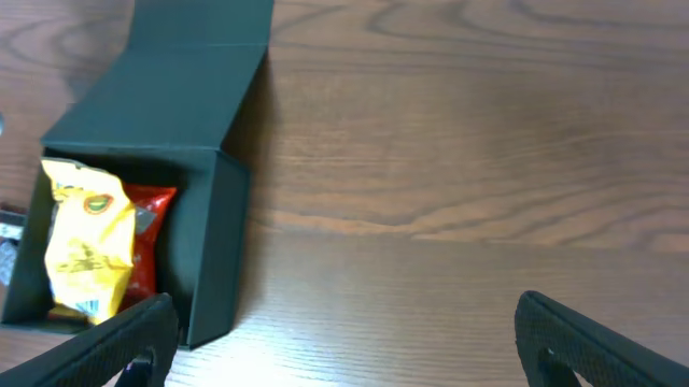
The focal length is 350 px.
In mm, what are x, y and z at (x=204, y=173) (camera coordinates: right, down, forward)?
(-159, -21, 406)

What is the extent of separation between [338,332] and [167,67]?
36.9 centimetres

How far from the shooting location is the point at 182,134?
13.42 inches

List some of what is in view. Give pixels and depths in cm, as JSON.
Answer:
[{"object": "packet", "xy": [87, 237], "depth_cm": 33.2}, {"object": "container", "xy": [172, 97], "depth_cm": 38.2}]

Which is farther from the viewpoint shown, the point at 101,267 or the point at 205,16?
the point at 205,16

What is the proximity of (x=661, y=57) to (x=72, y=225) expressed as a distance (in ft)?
2.040

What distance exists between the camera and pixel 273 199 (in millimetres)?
395

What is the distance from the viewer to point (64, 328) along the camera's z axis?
31.7 cm

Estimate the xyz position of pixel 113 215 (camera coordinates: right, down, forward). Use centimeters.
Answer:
(-21.6, 2.3, 32.9)

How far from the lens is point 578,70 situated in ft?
1.244

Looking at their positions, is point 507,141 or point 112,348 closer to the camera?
point 112,348

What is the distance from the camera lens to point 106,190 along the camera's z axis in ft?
1.067

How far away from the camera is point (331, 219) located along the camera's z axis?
382mm

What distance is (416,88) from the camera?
0.400m

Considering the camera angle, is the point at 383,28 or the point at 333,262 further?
the point at 383,28

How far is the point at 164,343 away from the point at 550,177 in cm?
38.0

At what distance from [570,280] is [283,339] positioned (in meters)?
0.292

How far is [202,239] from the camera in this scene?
308mm
